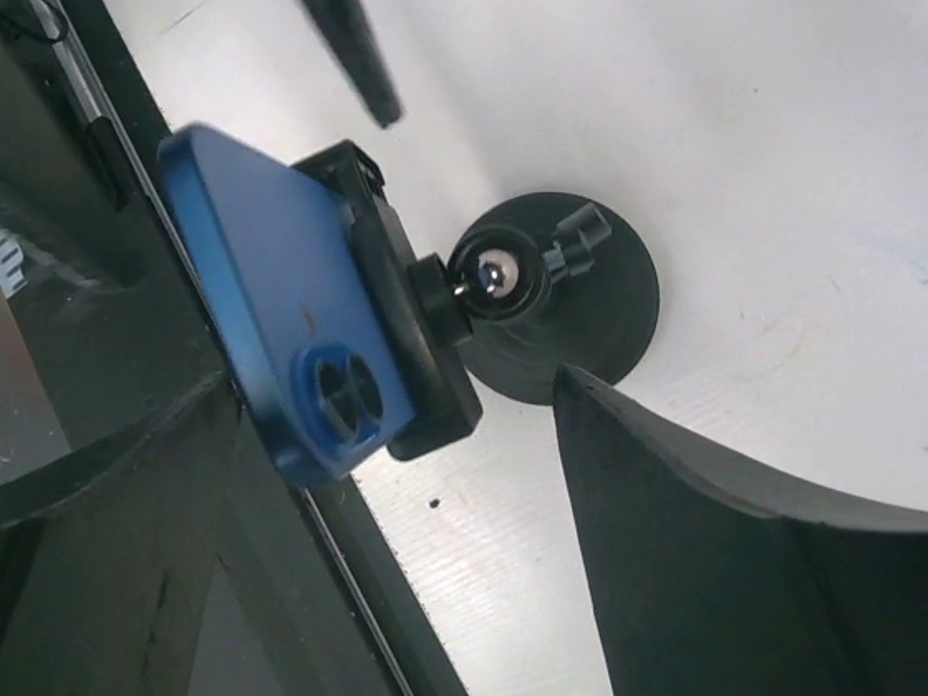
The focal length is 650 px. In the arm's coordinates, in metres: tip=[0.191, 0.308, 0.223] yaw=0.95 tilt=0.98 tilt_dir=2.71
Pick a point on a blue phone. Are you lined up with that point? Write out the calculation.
Blue phone: at (261, 227)
Spot straight below the gripper: (395, 383)
Offset right in the picture ≈ -0.013 m
Offset up in the picture ≈ 0.030 m
Picture right, in the arm's axes = (cos(yaw), sin(yaw)) = (cos(0.95), sin(0.95)) = (0.582, 0.813)
Picture up, in the arm's axes = (-sin(yaw), cos(yaw)) = (-0.813, 0.582)
Move = offset right × picture right + offset up × picture up = -0.013 × (0.582, 0.813) + 0.030 × (-0.813, 0.582) = (-0.032, 0.007) m
Target = tip + move = (0.191, 0.308) + (-0.032, 0.007) = (0.159, 0.315) m
Length of the move = √((-0.032)² + 0.007²) = 0.033 m
Lined up (within 0.02 m)? 0.033 ≥ 0.02, so no
